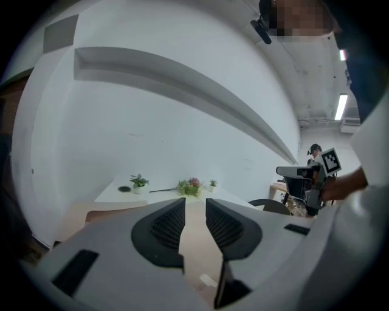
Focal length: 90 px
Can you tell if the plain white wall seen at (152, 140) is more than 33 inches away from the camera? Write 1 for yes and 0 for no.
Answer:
0
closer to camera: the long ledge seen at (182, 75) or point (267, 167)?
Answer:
The long ledge seen at (182, 75)
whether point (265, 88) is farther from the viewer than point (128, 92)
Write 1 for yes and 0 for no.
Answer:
1
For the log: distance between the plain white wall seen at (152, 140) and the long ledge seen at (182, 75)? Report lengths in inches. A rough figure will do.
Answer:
Approx. 18 inches
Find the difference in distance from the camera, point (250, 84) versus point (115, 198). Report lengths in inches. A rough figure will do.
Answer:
Approx. 15 inches
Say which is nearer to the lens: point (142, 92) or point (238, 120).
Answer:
Point (142, 92)
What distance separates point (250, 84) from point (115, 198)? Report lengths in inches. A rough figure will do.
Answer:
Approx. 51 inches
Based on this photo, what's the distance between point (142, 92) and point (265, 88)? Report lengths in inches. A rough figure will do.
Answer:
Approx. 53 inches
